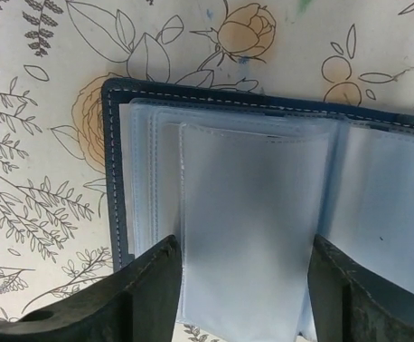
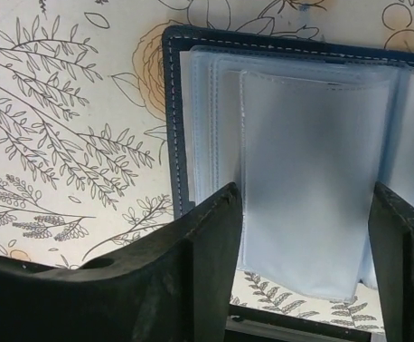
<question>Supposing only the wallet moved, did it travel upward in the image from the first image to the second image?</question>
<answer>Yes.</answer>
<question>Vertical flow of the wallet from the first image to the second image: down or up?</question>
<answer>Up.</answer>
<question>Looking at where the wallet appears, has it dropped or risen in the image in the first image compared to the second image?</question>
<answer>Dropped.</answer>
